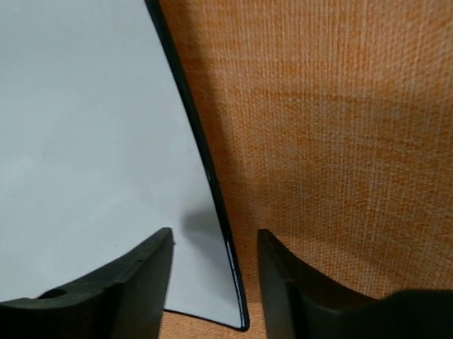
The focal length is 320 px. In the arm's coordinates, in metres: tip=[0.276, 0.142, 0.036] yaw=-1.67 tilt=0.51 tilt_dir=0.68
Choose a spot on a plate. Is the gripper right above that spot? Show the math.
Plate: at (64, 139)
Going straight down, the gripper lands at: (219, 228)
Gap right in the image ≈ -0.081 m
Gap up in the image ≈ 0.035 m
Image right, in the arm's axes = (cos(yaw), sin(yaw)) = (cos(-1.67), sin(-1.67)) = (-0.099, -0.995)
Image up, in the arm's axes = (-sin(yaw), cos(yaw)) = (0.995, -0.099)
Move = gap right · image right + gap up · image up = -0.081 · (-0.099, -0.995) + 0.035 · (0.995, -0.099) = (0.043, 0.077) m
Goal = tip + move = (0.276, 0.142) + (0.043, 0.077) = (0.319, 0.219) m
Distance to move = √(0.043² + 0.077²) = 0.088 m
Lined up (within 0.02 m)? 0.088 ≥ 0.02, so no
